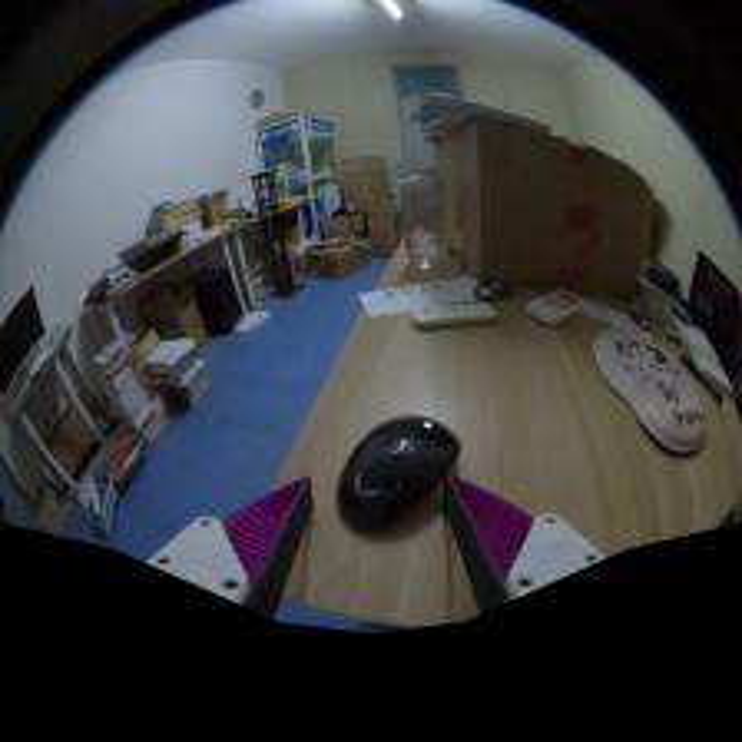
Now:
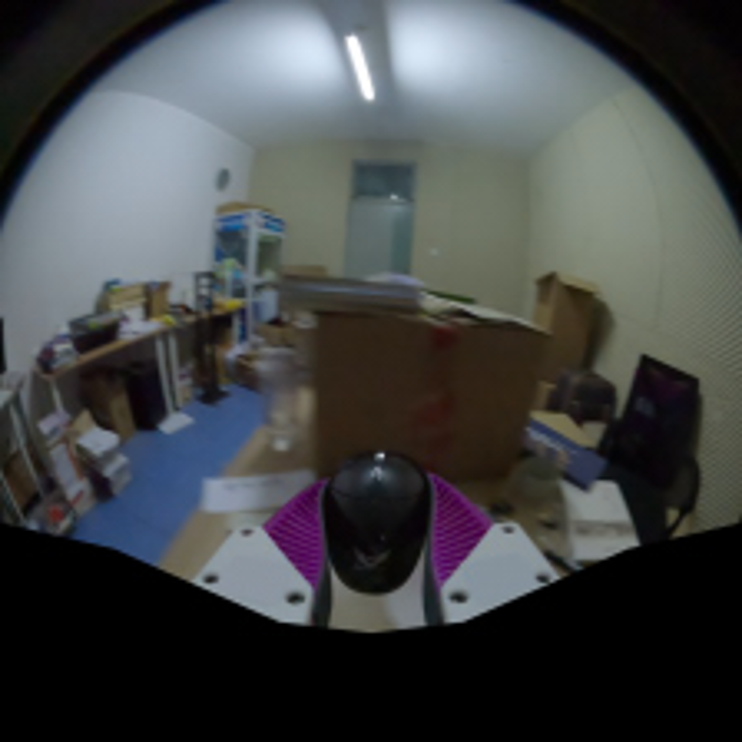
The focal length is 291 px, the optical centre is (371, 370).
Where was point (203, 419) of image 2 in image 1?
[282, 311]
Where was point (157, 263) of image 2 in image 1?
[207, 179]
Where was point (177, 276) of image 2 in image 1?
[233, 184]
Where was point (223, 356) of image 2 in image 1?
[293, 251]
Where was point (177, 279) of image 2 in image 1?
[233, 187]
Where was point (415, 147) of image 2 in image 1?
[452, 52]
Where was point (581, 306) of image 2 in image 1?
[642, 199]
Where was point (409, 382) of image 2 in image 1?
[562, 185]
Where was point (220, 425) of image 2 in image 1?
[302, 314]
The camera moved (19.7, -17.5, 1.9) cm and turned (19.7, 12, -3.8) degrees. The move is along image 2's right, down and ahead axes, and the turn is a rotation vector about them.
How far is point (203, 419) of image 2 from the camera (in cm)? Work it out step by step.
In image 1: (282, 311)
Lens distortion: too large to triangulate
Estimated depth ~ 200.2 cm
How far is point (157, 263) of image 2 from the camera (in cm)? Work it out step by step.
In image 1: (207, 179)
Lens distortion: too large to triangulate
Estimated depth ~ 209.1 cm
